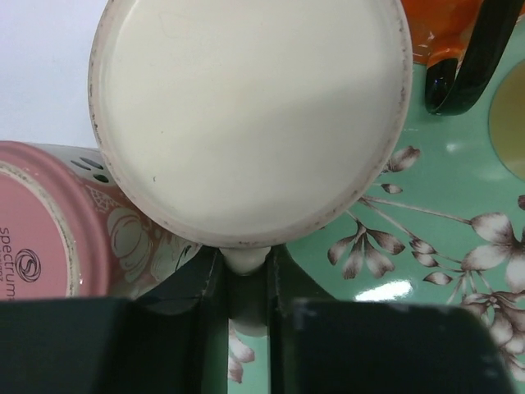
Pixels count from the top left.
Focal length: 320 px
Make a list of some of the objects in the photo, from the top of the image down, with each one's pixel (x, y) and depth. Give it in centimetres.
orange mug: [461, 43]; 15.3 cm
beige round object: [507, 112]; 17.7 cm
green floral tray: [443, 222]; 18.9 cm
pink floral mug: [67, 228]; 10.5 cm

